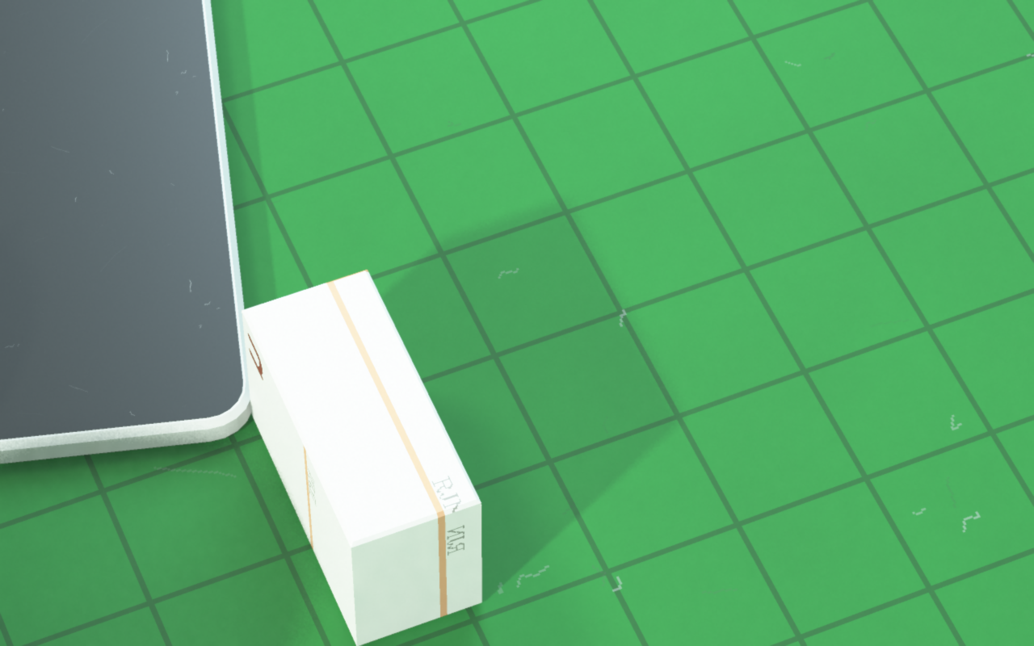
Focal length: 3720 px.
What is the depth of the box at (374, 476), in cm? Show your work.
Physical span ≈ 7.8 cm
Endpoints: (292, 294), (438, 617)
Span in the image = √((438 - 292)² + (617 - 294)²) = 354 px
Depth = focal length · physical span / span in the image = 3720 · 7.8 / 354 = 82.0 cm
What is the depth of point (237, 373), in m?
0.847
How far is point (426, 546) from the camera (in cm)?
79.2
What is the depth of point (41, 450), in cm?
83.8
